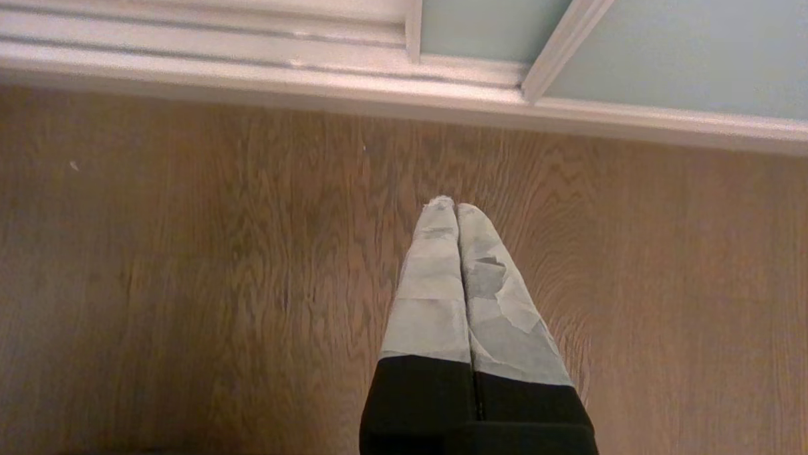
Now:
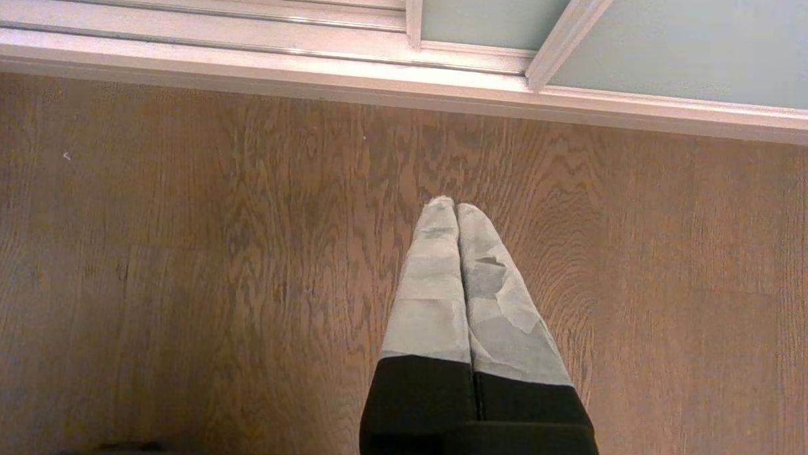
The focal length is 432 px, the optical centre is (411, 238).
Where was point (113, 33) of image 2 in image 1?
[121, 47]
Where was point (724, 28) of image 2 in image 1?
[710, 42]
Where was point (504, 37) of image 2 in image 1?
[501, 50]
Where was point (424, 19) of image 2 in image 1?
[423, 33]
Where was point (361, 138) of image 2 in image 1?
[362, 149]
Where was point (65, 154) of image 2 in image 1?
[73, 165]
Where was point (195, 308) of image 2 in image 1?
[197, 315]
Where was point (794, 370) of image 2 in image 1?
[790, 376]
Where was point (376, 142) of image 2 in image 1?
[376, 152]
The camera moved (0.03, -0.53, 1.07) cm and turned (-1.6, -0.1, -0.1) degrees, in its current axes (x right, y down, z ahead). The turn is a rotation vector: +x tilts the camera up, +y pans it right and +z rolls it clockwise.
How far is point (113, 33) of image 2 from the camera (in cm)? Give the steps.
Match in image 1: (121, 47)
Lens distortion: small
With the camera's turn undone = (121, 47) rotated by (1.6, 0.1, 0.1) degrees = (119, 32)
Disparity in x = 119 - 113 = 6 px, too small to triangulate
Depth by eye ≈ 51.9 cm
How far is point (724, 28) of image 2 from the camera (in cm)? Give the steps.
Match in image 1: (710, 42)
Lens distortion: small
With the camera's turn undone = (710, 42) rotated by (1.6, 0.1, 0.1) degrees = (715, 28)
Disparity in x = 715 - 724 = -9 px, too small to triangulate
Depth by eye ≈ 38.7 cm
